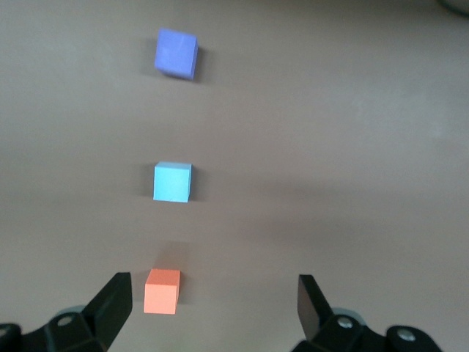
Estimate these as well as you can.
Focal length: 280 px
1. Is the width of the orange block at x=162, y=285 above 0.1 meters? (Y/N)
N
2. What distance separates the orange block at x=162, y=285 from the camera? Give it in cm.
54.7 centimeters
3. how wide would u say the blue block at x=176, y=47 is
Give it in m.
0.064 meters
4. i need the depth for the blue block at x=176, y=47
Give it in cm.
45.8 centimeters
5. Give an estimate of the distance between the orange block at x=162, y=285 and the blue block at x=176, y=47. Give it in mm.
433 millimeters
